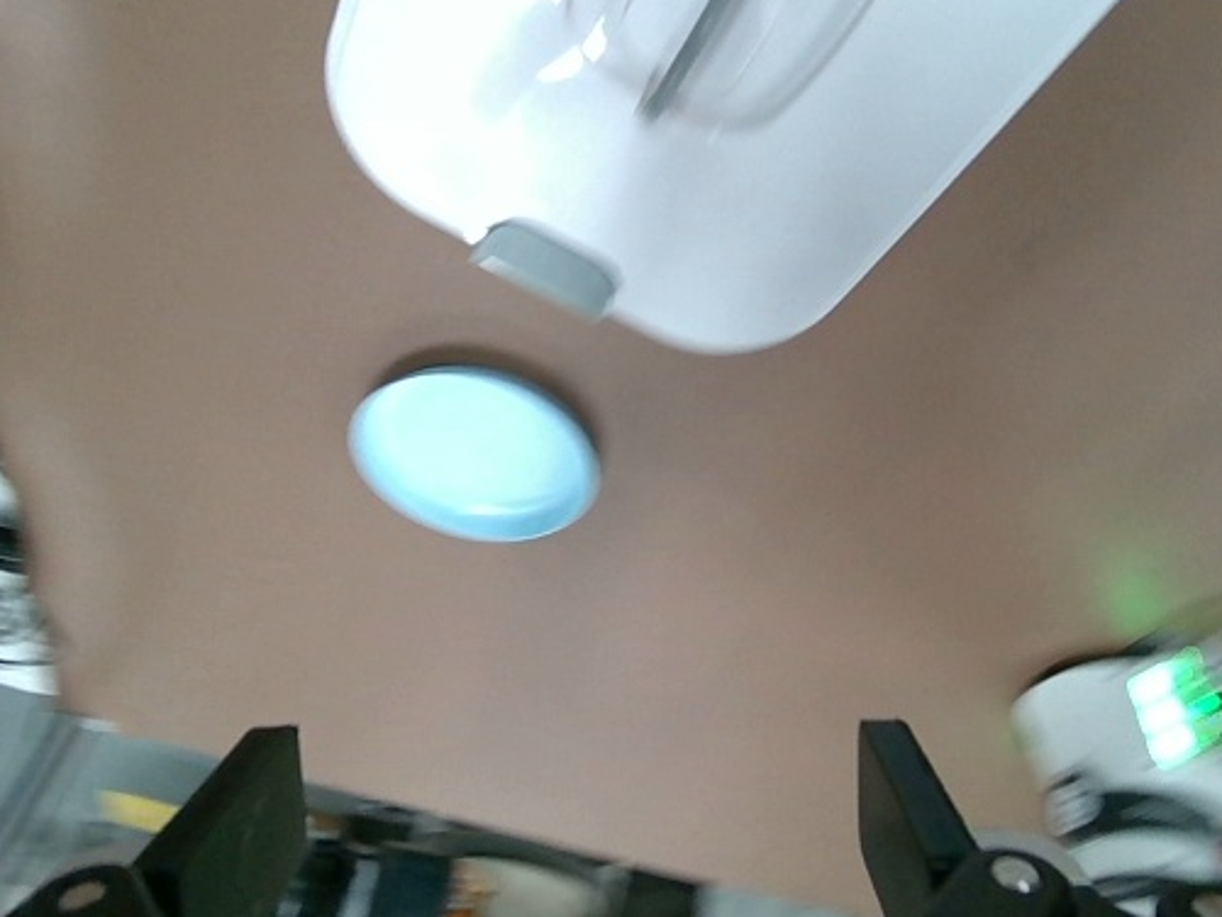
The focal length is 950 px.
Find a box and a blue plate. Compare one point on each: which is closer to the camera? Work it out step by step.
Box: at (835, 76), depth ≈ 35.4 cm
Blue plate: at (474, 452), depth ≈ 75.4 cm
Comparison: 35.4 < 75.4
Closer to the camera: box
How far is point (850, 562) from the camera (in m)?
0.791
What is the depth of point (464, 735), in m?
1.105
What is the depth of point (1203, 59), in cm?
47.9
